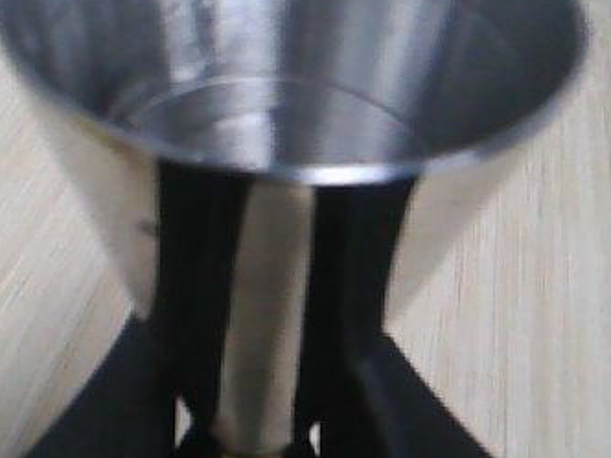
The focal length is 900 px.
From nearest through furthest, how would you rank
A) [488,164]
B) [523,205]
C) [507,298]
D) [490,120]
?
[488,164] < [490,120] < [507,298] < [523,205]

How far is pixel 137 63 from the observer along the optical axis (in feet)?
0.296

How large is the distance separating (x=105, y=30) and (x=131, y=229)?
0.027m

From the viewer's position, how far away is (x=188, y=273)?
6.8 centimetres

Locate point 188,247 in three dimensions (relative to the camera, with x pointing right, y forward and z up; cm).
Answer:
(-0.8, 6.5, -0.1)

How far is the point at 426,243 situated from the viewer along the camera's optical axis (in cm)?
6.9

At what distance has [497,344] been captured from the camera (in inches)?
8.38

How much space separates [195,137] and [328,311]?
0.031 meters

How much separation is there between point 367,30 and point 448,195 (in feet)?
0.124

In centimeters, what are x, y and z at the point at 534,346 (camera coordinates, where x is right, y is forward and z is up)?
(5.2, 21.4, -2.6)

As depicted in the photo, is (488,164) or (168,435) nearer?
(488,164)

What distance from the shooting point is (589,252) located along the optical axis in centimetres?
23.8

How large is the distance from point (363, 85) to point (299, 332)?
0.034m

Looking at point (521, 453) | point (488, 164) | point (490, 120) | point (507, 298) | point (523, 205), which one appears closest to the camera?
point (488, 164)

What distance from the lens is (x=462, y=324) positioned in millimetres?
215

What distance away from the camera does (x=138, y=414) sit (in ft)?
0.290

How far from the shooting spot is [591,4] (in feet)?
1.071

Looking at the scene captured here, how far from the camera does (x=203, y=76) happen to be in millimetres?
97

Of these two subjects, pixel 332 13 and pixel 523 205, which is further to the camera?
pixel 523 205

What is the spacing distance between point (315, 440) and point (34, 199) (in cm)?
12.9

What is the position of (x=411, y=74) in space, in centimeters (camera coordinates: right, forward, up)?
(1.1, 9.5, 1.6)

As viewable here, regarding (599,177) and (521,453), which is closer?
(521,453)
